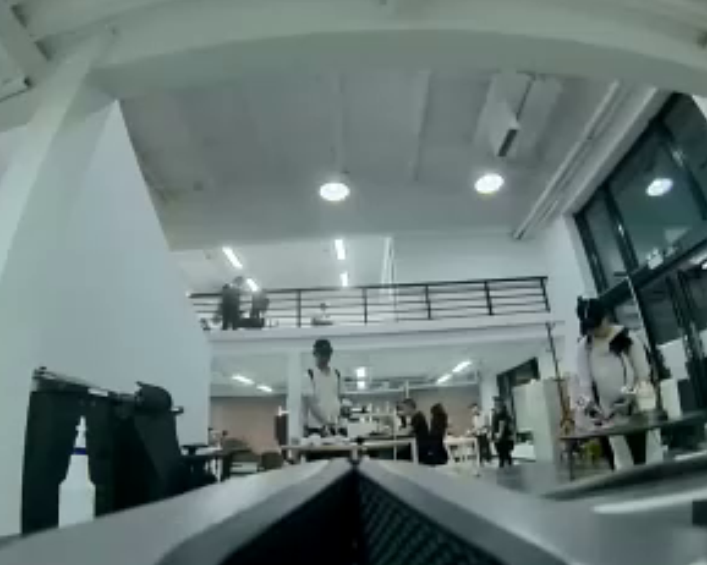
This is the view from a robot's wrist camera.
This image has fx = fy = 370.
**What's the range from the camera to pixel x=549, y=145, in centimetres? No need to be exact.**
Around 566 centimetres.

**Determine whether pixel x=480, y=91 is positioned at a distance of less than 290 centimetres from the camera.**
No

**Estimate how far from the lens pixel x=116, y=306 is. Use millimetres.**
Estimated at 2619 millimetres.

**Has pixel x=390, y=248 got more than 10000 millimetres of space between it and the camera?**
No

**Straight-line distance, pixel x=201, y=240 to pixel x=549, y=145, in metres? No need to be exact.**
My estimate is 6.51 metres.

